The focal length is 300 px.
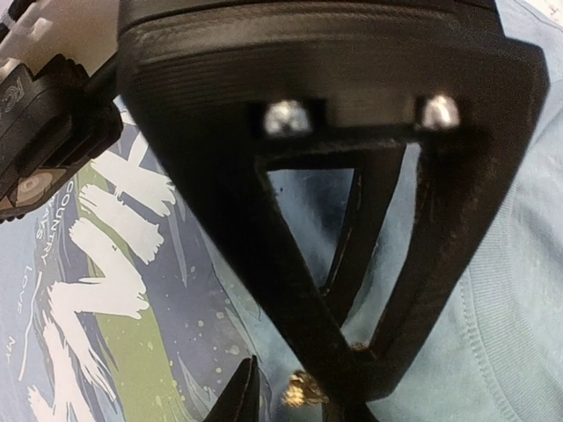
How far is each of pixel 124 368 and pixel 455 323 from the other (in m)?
0.150

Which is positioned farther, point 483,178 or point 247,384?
point 247,384

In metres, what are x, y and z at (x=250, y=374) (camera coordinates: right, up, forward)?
(-0.011, -0.047, 0.080)

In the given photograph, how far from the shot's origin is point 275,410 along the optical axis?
3.71 inches

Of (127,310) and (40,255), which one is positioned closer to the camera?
(127,310)

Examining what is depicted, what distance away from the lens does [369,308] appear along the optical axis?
9.8cm

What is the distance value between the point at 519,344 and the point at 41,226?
1.077ft

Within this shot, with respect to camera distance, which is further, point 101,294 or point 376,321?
point 101,294

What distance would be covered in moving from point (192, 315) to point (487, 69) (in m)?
0.130

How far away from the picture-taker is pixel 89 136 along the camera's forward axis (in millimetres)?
62

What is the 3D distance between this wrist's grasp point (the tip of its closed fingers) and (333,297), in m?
0.030

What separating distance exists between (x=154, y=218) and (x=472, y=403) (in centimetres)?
16.8

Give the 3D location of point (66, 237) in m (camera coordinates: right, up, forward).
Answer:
(-0.166, -0.016, 0.181)

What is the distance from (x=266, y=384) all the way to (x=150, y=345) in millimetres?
61

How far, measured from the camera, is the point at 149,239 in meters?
0.148

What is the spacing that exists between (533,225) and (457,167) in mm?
75

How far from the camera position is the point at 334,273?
0.317 feet

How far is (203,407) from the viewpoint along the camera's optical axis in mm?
103

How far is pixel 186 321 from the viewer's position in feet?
0.397

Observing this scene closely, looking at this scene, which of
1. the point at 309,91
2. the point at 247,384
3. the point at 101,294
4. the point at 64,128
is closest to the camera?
the point at 309,91

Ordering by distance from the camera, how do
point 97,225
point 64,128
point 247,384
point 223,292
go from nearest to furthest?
point 64,128
point 247,384
point 223,292
point 97,225

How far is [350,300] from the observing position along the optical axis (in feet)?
0.321

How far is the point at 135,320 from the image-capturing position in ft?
0.429

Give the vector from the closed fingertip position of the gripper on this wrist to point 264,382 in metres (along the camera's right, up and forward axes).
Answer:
(-0.010, -0.010, 0.007)

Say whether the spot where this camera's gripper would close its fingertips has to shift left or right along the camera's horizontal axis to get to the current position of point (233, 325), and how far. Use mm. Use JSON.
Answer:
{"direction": "left", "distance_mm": 23}

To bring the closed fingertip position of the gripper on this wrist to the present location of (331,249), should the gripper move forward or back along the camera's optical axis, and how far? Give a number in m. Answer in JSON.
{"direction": "forward", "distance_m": 0.019}

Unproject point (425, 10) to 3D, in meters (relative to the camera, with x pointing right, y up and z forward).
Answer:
(0.017, 0.025, 0.027)
